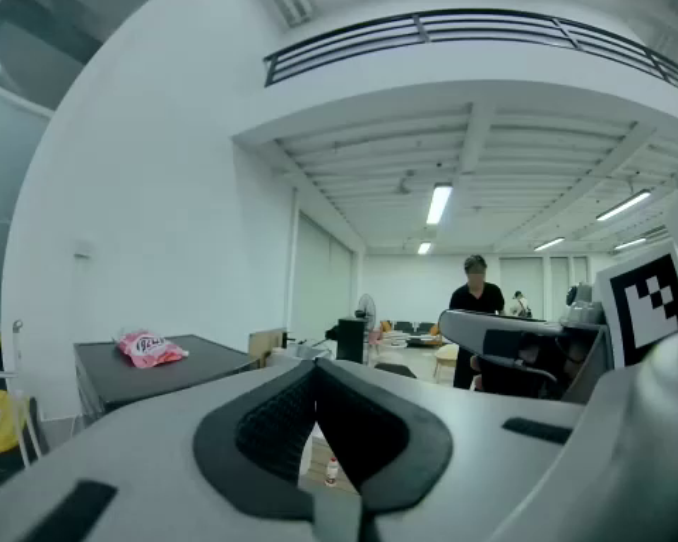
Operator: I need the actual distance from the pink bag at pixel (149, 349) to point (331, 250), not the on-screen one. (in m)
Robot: I'd say 3.70 m.
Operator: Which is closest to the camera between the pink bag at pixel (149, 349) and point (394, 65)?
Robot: The pink bag at pixel (149, 349) is the nearer one.
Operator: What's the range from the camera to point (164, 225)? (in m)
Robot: Around 1.00 m.
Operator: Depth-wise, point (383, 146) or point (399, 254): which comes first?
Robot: Point (383, 146) is nearer.
